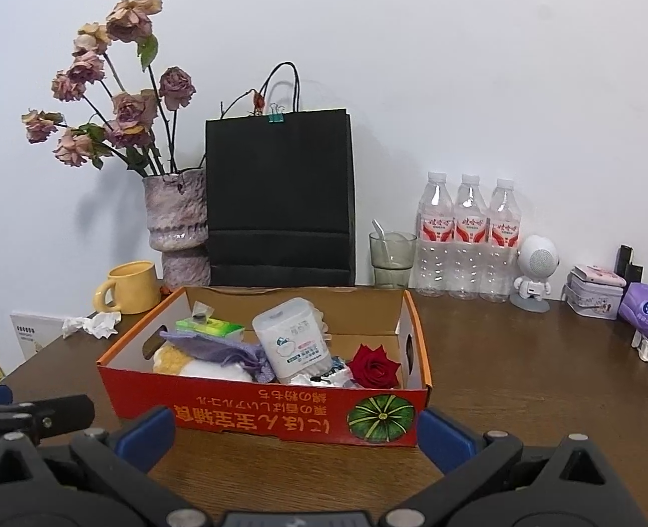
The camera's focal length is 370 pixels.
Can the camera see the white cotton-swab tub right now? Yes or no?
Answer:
yes
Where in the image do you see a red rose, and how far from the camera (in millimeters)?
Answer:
(374,366), 375 millimeters
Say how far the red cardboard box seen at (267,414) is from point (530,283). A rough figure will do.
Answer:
Just about 545 millimeters.
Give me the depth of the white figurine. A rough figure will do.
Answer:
It's about 598 millimeters away.
